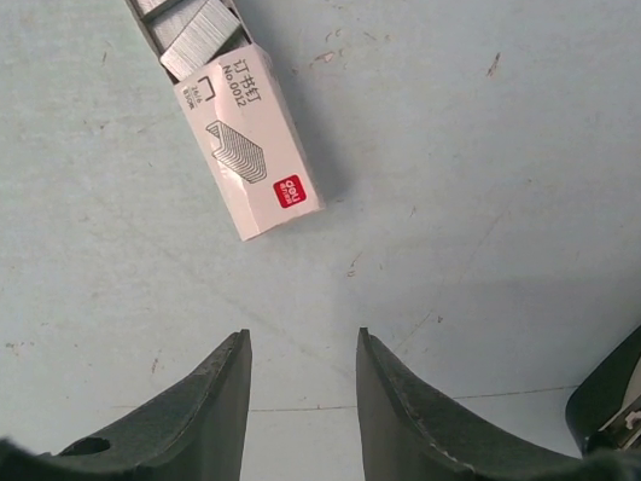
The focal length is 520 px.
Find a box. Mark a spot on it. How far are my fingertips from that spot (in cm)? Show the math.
Where the fingertips would meet: pixel (301, 343), depth ≈ 14.9 cm
Box: pixel (229, 91), depth ≈ 15.8 cm
Forward = object depth - fingertip depth = 15.8 - 14.9 = 0.9 cm
Right of the fingertips ≈ -2.2 cm
Down from the fingertips ≈ -7.5 cm
Straight-line distance = sqrt(forward^2 + right^2 + down^2) = sqrt(0.9^2 + (-2.2)^2 + (-7.5)^2) = 7.9 cm
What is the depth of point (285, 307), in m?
0.197
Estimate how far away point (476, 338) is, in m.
0.195
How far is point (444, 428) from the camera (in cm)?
8.1
